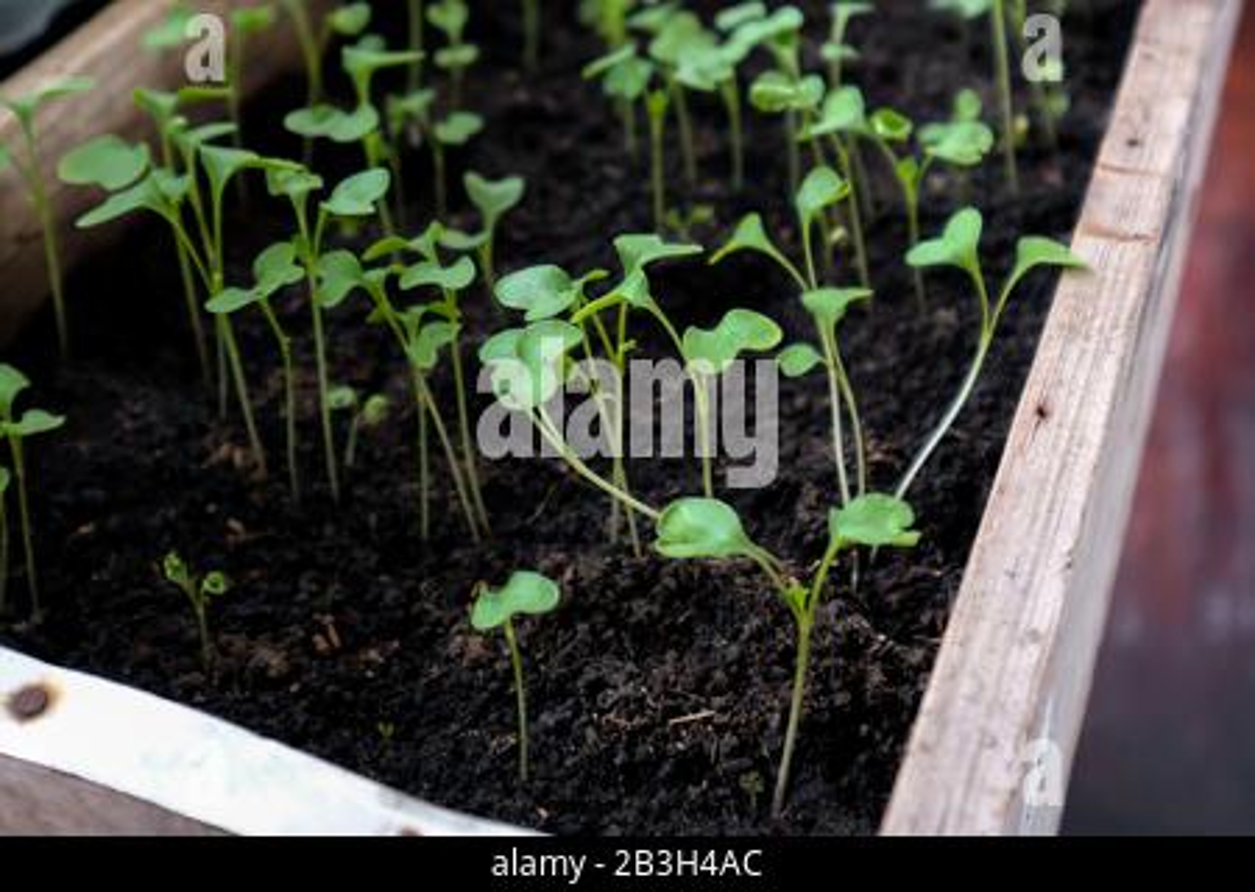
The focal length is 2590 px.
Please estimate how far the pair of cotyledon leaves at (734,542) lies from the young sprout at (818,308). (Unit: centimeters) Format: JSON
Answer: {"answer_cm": 6.9}
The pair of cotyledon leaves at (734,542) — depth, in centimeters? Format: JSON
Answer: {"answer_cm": 37.8}
